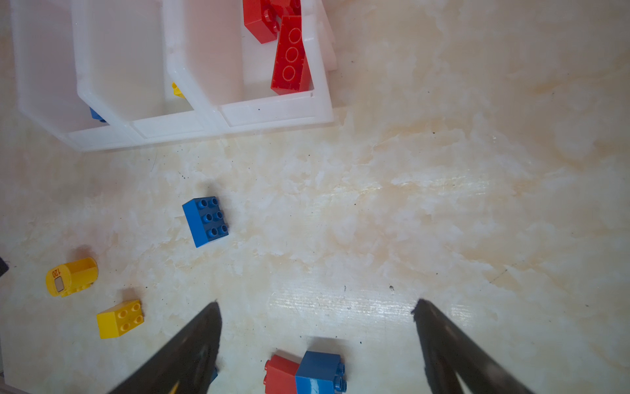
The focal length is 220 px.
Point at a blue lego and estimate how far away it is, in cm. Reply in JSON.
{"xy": [204, 215], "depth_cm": 24.5}
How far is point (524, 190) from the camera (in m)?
0.177
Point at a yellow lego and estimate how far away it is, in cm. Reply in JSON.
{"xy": [116, 320], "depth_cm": 28.9}
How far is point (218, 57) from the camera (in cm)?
21.1
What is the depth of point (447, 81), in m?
0.191
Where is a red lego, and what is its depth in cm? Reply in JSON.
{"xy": [292, 73], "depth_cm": 21.3}
